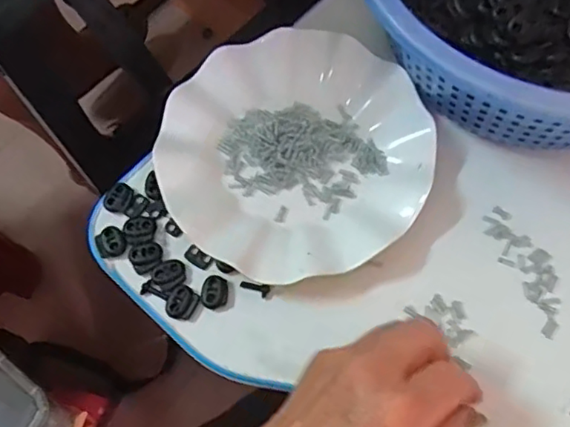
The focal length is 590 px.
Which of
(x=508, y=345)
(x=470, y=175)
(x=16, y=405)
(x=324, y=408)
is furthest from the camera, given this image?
(x=16, y=405)

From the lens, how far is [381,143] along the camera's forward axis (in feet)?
1.347

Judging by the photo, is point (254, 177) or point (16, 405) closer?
point (254, 177)

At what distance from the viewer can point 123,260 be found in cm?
39.3

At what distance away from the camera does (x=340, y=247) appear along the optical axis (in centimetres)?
37.5

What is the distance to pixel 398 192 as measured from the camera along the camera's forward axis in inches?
15.36

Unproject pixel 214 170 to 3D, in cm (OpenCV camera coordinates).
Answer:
(-4.9, -3.0, 41.1)

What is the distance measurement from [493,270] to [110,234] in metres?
0.253

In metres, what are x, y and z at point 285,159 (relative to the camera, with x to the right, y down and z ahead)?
(0.000, -0.038, 0.408)

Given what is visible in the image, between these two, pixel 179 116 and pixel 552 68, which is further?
pixel 179 116

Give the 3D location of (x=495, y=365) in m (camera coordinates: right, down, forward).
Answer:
(0.128, 0.092, 0.355)

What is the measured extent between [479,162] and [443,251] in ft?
0.233

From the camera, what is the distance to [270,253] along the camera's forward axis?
1.222ft

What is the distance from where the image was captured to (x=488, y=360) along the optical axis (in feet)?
1.169

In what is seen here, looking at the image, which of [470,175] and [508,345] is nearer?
[508,345]

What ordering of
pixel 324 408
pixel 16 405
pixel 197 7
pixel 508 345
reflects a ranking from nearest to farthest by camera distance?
1. pixel 324 408
2. pixel 508 345
3. pixel 16 405
4. pixel 197 7

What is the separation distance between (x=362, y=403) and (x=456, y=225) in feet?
0.542

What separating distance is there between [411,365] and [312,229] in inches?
5.01

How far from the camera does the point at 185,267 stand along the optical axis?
38.8cm

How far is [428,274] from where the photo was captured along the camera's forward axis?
37.8 cm

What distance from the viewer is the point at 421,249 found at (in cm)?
38.5

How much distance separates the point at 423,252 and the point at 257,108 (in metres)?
0.157

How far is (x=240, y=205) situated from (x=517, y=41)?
20.7 cm
